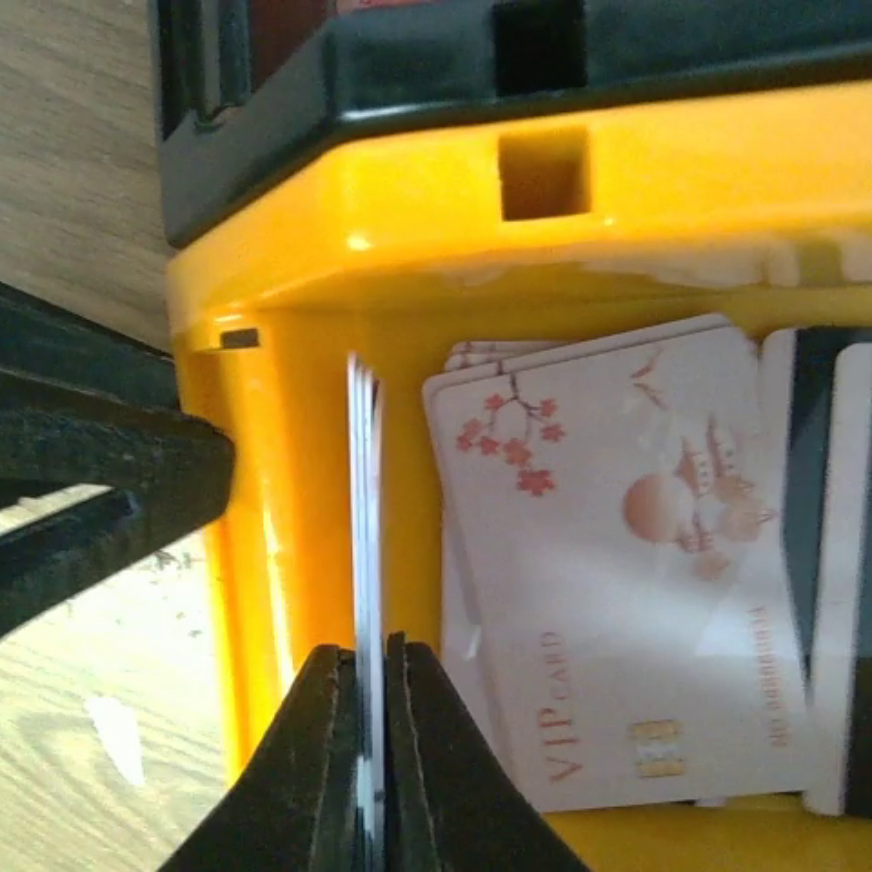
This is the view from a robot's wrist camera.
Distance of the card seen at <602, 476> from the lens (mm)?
127 mm.
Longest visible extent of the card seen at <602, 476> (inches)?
3.4 in.
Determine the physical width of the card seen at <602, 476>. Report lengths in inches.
2.1 in.
